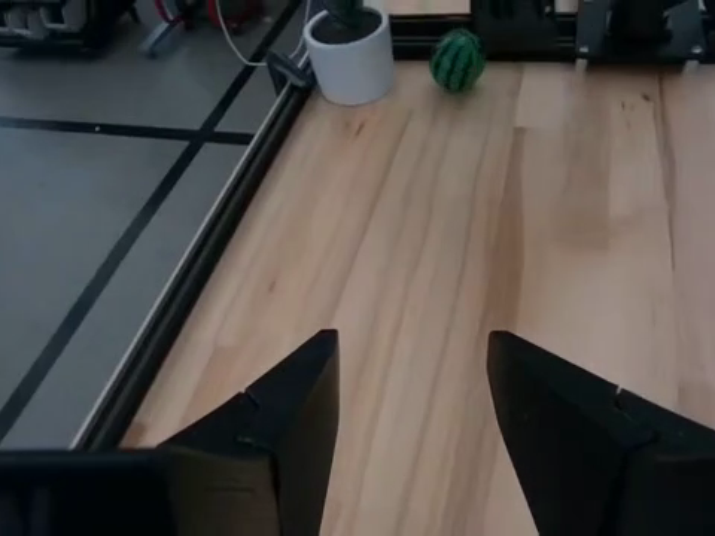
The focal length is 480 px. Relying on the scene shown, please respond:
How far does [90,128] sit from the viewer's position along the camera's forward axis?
222.8cm

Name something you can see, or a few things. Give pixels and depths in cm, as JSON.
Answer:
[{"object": "white pot", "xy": [350, 55], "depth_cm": 51.7}]

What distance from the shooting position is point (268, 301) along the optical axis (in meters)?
0.42

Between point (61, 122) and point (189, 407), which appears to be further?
point (61, 122)

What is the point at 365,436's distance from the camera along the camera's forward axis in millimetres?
338

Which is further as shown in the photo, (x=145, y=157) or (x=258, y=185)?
(x=145, y=157)

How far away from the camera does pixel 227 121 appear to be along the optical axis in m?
2.08

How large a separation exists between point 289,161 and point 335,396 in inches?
18.18

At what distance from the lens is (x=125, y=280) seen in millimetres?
1630

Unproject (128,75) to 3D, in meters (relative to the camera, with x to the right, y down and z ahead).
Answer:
(-1.155, -0.976, 2.468)

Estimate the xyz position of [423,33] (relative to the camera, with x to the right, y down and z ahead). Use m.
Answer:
(0.085, -0.298, 0.610)

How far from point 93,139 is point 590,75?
7.268 feet

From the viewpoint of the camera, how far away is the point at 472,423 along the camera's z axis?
0.33 metres

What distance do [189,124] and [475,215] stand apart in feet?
6.45

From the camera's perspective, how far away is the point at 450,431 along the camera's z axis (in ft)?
1.08

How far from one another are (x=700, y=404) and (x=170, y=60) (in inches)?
107.28

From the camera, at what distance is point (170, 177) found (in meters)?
1.92

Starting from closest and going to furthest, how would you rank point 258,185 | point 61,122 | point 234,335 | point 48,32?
point 234,335 < point 258,185 < point 61,122 < point 48,32
